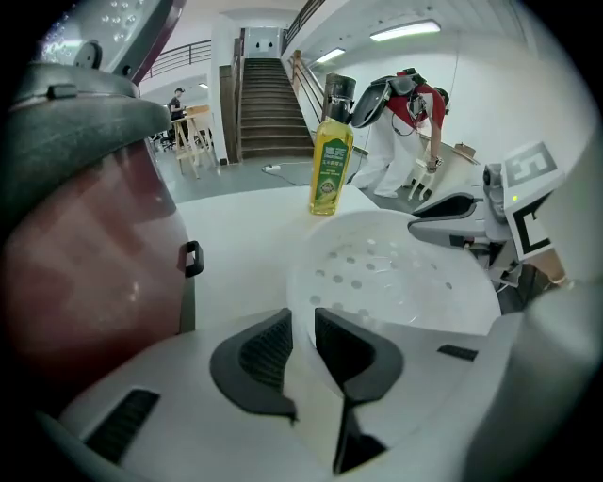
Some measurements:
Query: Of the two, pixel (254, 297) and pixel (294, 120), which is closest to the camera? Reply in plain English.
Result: Pixel (254, 297).
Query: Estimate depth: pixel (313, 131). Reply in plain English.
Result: Approximately 7.0 ft.
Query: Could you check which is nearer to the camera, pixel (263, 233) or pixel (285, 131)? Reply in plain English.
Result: Closer: pixel (263, 233)
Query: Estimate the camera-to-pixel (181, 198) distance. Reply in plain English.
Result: 4.0 ft.
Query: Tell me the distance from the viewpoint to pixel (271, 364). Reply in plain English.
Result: 0.2 ft.
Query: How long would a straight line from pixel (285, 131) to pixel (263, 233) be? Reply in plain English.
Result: It's about 8.6 ft.
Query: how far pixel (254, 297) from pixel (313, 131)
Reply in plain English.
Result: 9.2 ft
